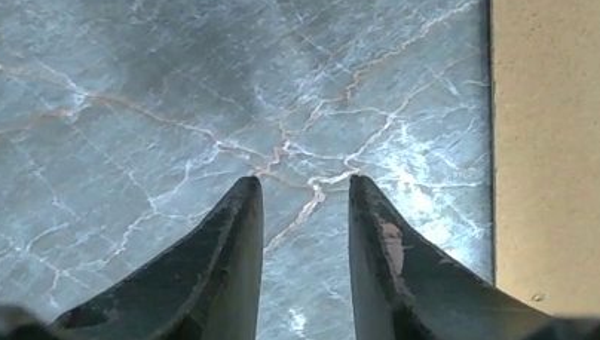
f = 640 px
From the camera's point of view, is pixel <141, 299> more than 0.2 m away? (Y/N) N
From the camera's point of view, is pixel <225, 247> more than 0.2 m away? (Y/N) N
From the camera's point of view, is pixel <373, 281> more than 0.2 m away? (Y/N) N
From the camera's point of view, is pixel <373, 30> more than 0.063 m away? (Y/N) Y
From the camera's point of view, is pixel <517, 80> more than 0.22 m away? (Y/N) N
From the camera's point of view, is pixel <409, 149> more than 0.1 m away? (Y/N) Y
